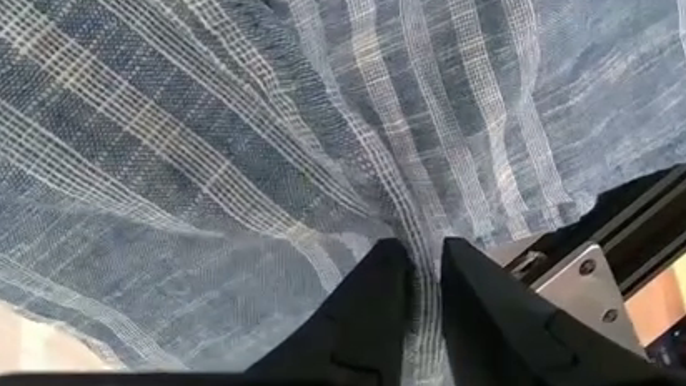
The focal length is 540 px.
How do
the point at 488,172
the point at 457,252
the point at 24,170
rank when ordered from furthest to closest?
the point at 488,172 > the point at 24,170 > the point at 457,252

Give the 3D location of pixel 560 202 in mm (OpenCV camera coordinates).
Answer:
(91, 4, 222)

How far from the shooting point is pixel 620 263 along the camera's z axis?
0.281m

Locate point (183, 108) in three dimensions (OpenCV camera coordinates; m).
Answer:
(-0.042, -0.022, 0.143)

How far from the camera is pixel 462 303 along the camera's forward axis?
95mm

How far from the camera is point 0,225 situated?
14.7 centimetres

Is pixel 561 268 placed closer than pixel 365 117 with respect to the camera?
No

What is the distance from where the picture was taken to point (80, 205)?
149 millimetres

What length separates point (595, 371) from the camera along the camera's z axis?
0.060 m

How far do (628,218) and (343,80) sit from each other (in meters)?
0.176

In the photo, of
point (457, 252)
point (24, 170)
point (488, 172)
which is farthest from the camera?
point (488, 172)

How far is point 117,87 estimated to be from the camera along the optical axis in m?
0.136

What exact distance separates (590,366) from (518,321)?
17 mm

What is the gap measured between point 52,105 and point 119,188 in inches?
1.07

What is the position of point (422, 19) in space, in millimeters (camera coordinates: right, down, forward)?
(25, -55, 167)

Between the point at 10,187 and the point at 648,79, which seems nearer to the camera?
the point at 10,187

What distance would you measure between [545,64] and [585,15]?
0.021 meters

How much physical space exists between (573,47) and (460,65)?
45 mm

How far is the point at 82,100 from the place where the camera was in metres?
0.134

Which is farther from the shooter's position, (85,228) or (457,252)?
(85,228)

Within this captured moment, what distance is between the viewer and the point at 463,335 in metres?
0.095

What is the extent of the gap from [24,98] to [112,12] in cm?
2.9

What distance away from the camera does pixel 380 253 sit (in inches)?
4.04
